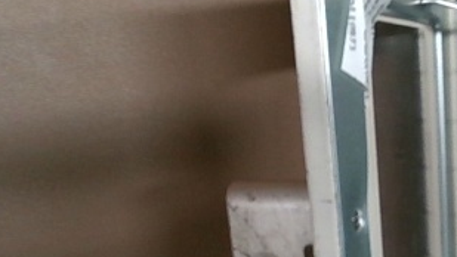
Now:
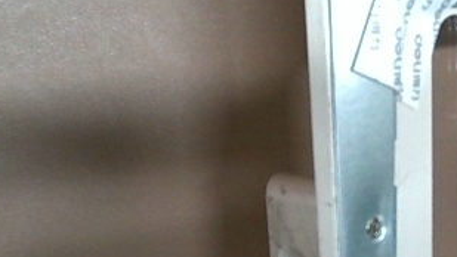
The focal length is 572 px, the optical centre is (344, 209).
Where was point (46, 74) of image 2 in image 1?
out of view
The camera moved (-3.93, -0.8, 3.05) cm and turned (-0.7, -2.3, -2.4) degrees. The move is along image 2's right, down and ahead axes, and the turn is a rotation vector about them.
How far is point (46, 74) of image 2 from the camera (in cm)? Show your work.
Same point in image 1: out of view, so can't triangulate
Depth by eye: about 19.3 cm
